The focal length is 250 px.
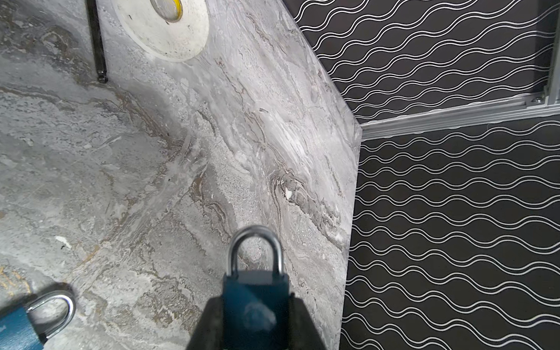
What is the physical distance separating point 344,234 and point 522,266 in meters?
0.318

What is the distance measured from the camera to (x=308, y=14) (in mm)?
534

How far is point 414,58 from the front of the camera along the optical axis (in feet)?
1.926

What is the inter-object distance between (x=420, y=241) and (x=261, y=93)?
0.500 metres

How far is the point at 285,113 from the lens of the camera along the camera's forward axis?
0.468 metres

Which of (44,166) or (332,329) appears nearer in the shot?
(44,166)

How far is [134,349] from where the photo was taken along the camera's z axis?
24.5 cm

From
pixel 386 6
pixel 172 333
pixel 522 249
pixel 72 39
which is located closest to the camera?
pixel 72 39

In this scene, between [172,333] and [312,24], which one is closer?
[172,333]

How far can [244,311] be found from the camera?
0.270 feet

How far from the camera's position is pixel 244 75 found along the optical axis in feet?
1.261

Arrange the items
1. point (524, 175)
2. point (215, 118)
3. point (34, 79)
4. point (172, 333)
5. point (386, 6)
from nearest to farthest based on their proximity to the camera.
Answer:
point (34, 79), point (172, 333), point (215, 118), point (386, 6), point (524, 175)

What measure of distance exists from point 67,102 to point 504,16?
678 mm

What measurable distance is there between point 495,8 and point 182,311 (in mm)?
669

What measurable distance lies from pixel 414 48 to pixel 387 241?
426mm

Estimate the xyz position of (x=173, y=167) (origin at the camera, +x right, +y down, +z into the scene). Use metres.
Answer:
(-0.125, -0.008, 0.284)

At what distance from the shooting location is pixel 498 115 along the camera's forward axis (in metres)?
0.642

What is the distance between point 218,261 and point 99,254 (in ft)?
0.471

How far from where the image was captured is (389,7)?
499 mm

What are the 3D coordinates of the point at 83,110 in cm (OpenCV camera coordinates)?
(-17.9, -5.5, 21.4)

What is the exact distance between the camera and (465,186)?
629 mm

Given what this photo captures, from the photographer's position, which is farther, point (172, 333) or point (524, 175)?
point (524, 175)

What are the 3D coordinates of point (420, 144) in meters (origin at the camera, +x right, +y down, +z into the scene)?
(0.381, -0.079, 0.733)
